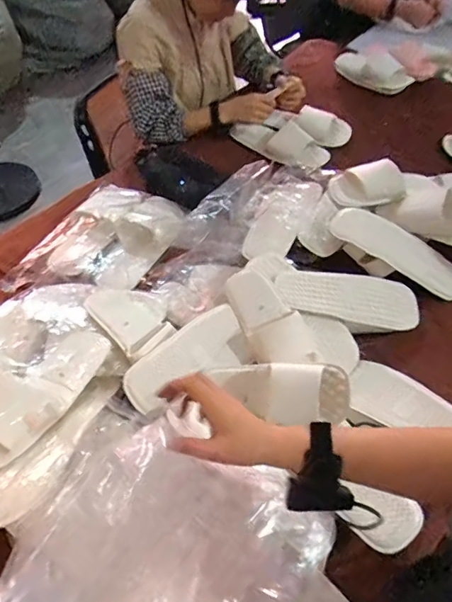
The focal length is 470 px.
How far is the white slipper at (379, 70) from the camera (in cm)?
139.0
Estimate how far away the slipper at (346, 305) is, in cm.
84.0
